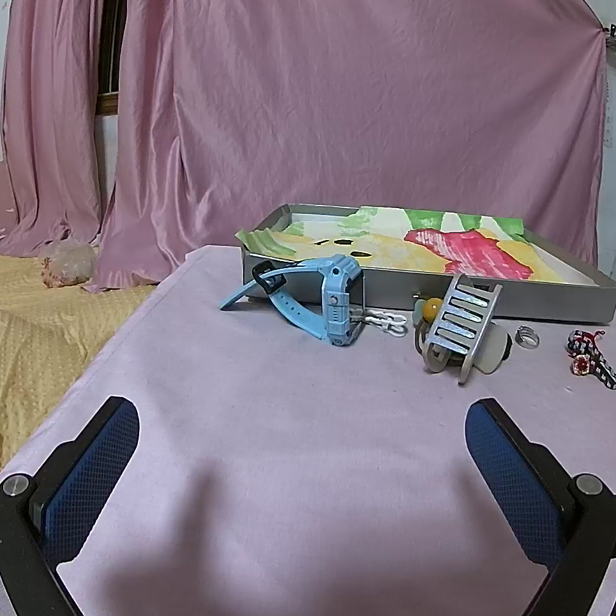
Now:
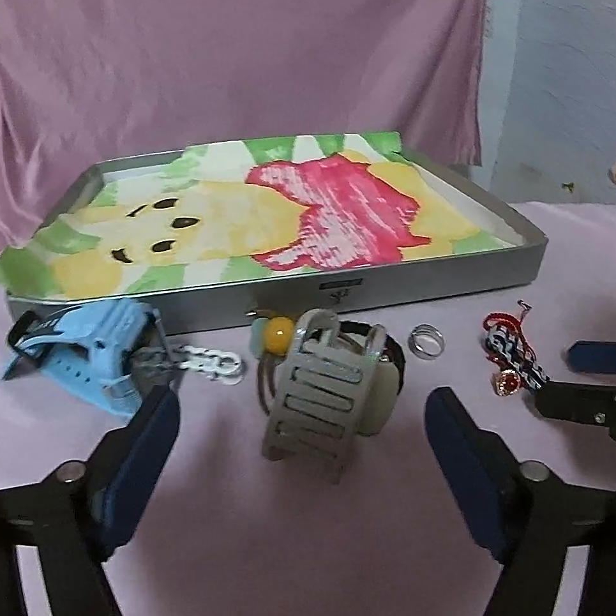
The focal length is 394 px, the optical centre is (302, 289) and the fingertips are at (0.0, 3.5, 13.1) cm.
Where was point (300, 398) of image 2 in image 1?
[445, 329]
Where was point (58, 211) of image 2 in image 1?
[264, 225]
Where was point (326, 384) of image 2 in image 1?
[461, 321]
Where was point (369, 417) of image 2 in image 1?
[484, 358]
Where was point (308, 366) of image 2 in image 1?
[452, 309]
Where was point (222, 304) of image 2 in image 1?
[396, 288]
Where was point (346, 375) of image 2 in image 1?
[474, 314]
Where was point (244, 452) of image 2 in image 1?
[408, 369]
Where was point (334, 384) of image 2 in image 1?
[466, 321]
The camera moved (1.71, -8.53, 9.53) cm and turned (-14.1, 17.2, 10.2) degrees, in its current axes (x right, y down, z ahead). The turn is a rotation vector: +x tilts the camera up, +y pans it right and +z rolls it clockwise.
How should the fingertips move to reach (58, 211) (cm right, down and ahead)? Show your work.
Same point in image 1: (264, 225)
Lens distortion: too large to triangulate
Depth by eye: about 26.7 cm
Right of the camera: about -19.6 cm
Down from the camera: about -6.2 cm
Offset = (right, down, depth) - fingertips = (-19.6, -6.2, 26.7) - (0.0, 3.5, 13.1) = (-19.6, -9.7, 13.6) cm
Between the fingers? no
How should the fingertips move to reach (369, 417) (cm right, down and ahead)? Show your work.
Same point in image 1: (484, 358)
Lens distortion: significant, but it mostly cancels in the depth
Corrected for the turn = (484, 358) rotated by (14.1, -17.2, -10.2) degrees = (354, 238)
Parallax in y = 238 - 417 = -179 px
Pixels from centre = 238 - 289 = -51 px
Depth = (focal length * move down - pixels from centre * move ahead) / parallax = (394 * (-8.53) - (-51) * 9.53) / (-179) = (-3360.82 - (-486.03)) / (-179) = -2874.79 / (-179) = 16.1 cm
Right of the camera: about 2.9 cm
Down from the camera: about 5.4 cm
Offset = (right, down, depth) - fingertips = (2.9, 5.4, 16.1) - (0.0, 3.5, 13.1) = (2.9, 1.9, 3.0) cm
Between the fingers? no
